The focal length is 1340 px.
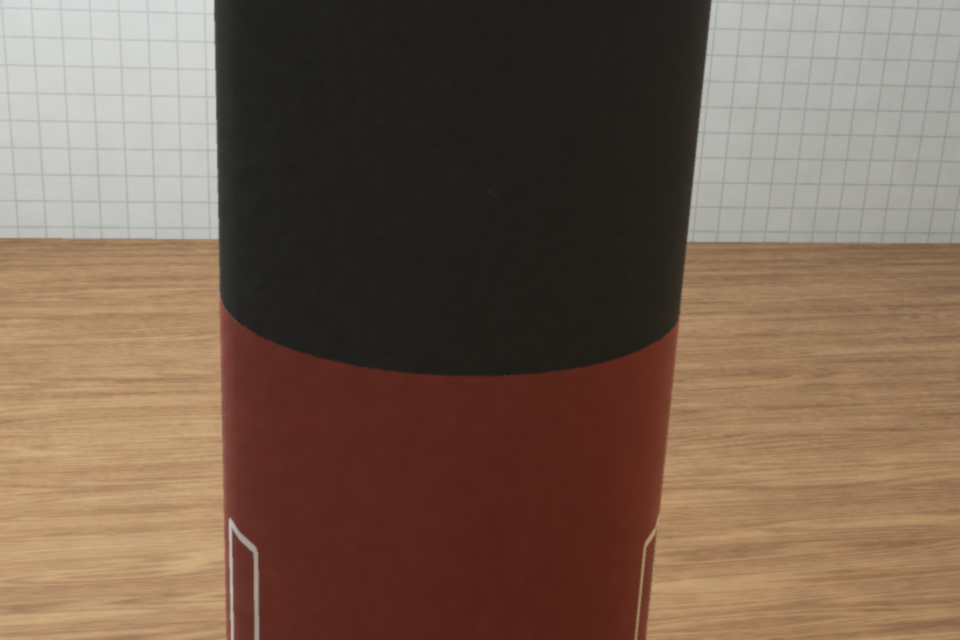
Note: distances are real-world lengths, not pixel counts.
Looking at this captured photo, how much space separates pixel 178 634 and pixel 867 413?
3.938 feet

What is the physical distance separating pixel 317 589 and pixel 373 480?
26 mm

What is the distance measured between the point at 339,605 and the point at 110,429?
183.3 centimetres

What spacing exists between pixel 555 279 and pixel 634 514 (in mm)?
55

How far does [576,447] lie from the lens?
0.230 meters

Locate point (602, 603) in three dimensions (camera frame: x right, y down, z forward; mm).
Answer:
(23, 52, 247)

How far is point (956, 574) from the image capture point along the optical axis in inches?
67.03

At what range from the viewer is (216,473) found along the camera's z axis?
73.69 inches

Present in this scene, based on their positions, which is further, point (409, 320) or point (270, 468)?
point (270, 468)

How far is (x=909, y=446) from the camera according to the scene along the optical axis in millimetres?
2066

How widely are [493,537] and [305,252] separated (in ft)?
0.191

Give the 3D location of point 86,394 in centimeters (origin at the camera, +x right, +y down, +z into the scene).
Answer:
(-61.8, 11.7, 210.7)

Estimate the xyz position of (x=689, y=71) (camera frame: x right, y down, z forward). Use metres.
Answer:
(0.035, -0.042, 0.224)

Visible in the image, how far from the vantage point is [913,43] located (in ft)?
9.821

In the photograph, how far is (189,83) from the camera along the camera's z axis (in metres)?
2.807

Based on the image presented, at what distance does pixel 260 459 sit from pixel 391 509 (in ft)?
0.091

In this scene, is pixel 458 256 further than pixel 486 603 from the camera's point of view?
No

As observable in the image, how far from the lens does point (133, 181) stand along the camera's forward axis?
286.1 centimetres

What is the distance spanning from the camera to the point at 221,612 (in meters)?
1.542

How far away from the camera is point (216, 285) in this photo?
2.634m
